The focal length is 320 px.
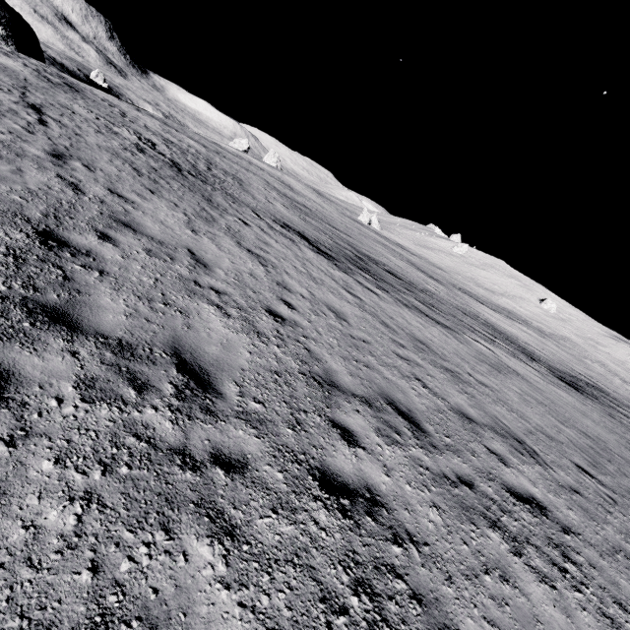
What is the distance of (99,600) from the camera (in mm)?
2012

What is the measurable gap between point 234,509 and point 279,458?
848 mm

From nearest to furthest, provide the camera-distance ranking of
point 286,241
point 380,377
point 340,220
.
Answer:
point 380,377, point 286,241, point 340,220

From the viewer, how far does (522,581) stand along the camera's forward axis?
3990mm

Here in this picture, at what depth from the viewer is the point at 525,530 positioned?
495cm

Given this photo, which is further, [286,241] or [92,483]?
[286,241]

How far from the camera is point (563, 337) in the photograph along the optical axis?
55.3 m

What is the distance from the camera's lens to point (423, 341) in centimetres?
1190

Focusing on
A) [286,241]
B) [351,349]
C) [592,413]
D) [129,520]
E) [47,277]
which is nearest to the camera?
[129,520]

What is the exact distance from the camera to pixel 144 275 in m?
5.71

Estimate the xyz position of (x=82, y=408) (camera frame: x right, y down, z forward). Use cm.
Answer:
(-223, 89, 302)

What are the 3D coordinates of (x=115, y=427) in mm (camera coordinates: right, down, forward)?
(-1917, 1084, 3029)

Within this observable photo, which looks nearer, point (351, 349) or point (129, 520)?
point (129, 520)

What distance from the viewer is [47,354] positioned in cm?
332

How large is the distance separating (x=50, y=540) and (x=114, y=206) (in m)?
7.71

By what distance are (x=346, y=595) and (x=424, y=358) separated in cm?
800

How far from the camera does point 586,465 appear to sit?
9.06m

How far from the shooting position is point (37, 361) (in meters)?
3.19

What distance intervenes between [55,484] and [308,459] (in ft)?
8.17

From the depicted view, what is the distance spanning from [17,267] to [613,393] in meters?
45.2

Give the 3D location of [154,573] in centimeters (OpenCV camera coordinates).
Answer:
(-115, 185, 226)

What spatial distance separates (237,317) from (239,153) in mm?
65373

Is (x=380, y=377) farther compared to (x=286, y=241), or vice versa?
(x=286, y=241)
